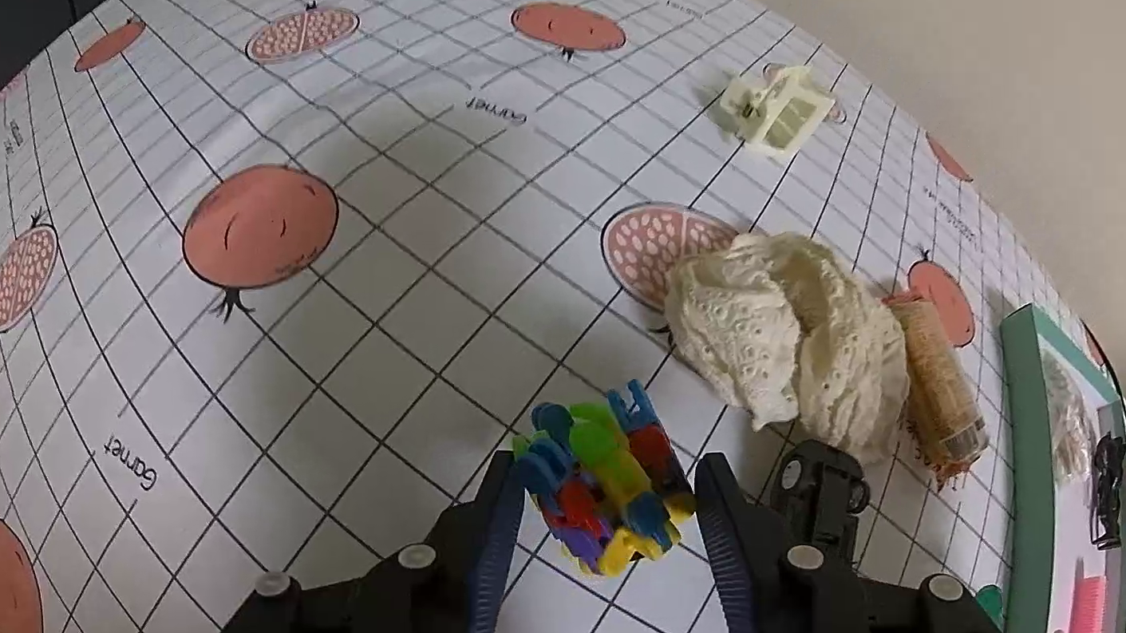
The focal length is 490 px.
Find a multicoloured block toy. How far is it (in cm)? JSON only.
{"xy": [605, 477], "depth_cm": 10.2}
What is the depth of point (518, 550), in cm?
13.7
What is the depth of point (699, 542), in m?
0.153
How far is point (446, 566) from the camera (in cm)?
7.3
